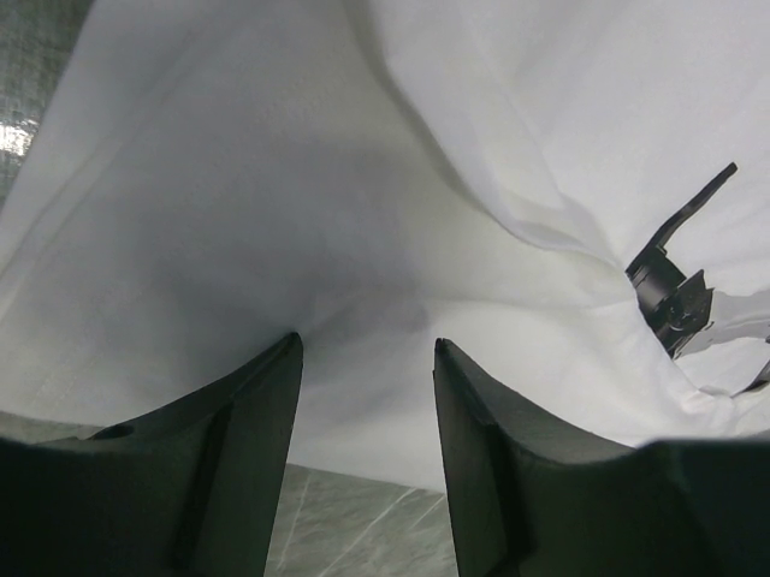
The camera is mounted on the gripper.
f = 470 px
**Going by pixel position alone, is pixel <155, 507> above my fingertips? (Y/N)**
N.

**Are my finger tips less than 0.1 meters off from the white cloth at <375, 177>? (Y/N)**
Y.

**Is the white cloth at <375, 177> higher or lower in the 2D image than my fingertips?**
Higher.

